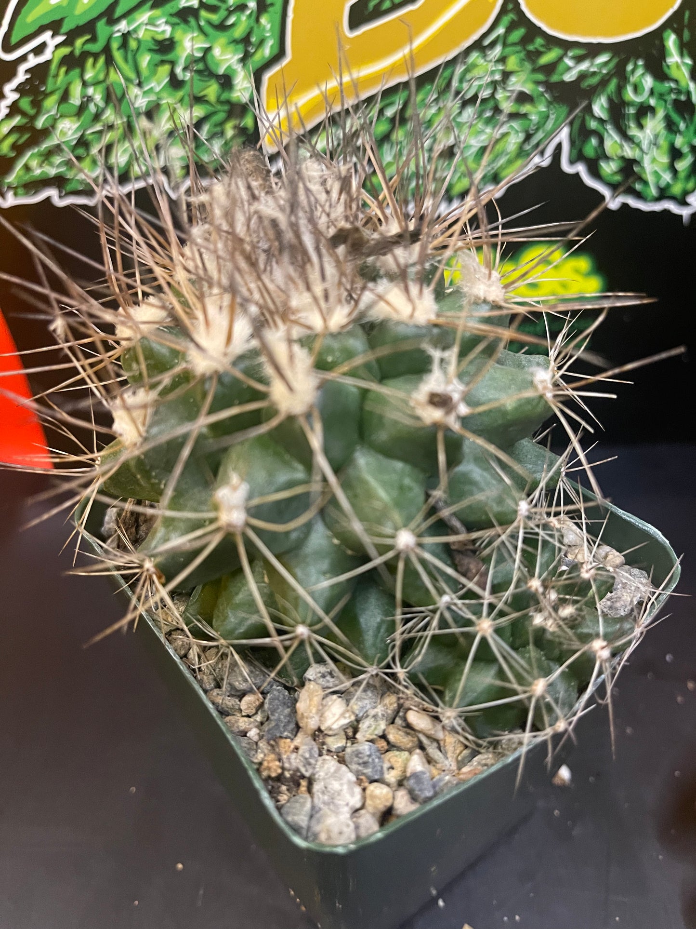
The range from the camera to the gray pebble @ <335, 787> is 15.3 cm.
The actual length of the white woolly areole @ <291, 375> is close to 1.2 cm.
Measured across, the white woolly areole @ <291, 375> comes to 0.7 cm.
The physical width of the square pot rim comes out to 7.8 cm.
To fit around the gray pebble @ <335, 787>, the fingers should spread 0.9 cm.
The white woolly areole @ <291, 375> appears at a camera distance of 12.7 cm.
Along the camera's viewing axis, the square pot rim is 14.1 cm out.
